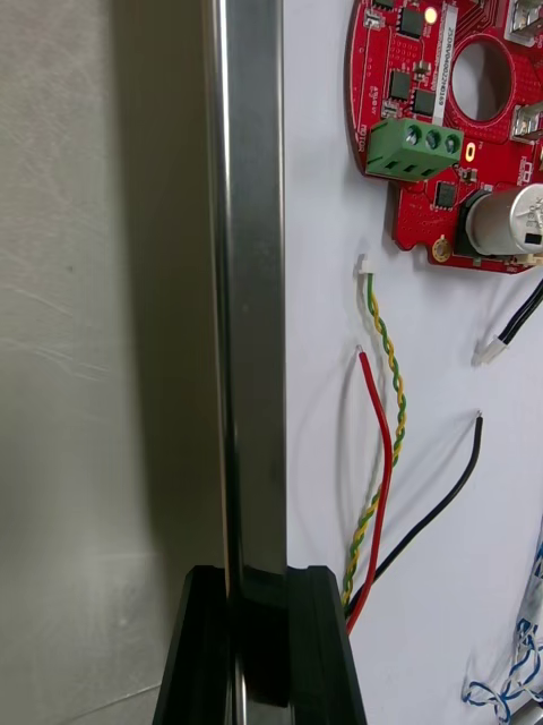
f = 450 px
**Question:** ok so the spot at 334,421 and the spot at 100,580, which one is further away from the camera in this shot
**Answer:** the spot at 334,421

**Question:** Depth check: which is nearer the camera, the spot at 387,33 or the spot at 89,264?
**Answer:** the spot at 89,264

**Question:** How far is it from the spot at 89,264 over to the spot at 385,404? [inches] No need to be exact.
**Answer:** approximately 4 inches

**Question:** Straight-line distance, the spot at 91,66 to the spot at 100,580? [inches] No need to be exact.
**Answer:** approximately 4 inches

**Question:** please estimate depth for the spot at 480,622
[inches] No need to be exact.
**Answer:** approximately 7 inches

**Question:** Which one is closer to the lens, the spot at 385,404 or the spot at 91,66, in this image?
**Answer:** the spot at 91,66

